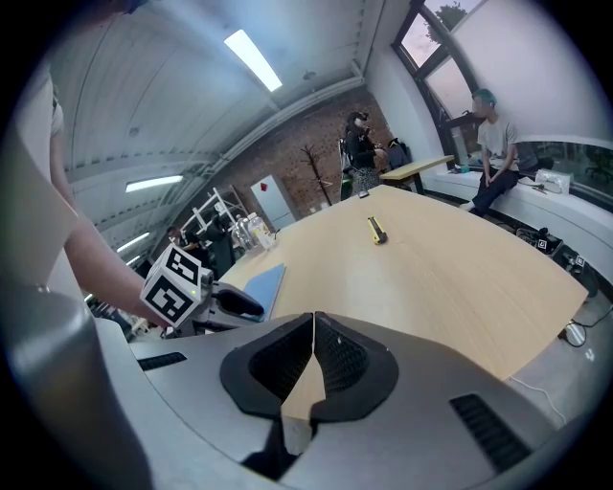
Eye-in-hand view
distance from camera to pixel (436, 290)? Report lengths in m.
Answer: Close to 0.147 m.
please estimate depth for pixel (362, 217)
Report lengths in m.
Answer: The depth is 0.491 m.
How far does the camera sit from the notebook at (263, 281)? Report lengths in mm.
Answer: Depth: 399 mm.
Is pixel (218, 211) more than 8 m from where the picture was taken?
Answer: no
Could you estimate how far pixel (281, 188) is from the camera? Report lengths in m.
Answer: That's 2.804 m.
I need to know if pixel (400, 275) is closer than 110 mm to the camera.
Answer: no
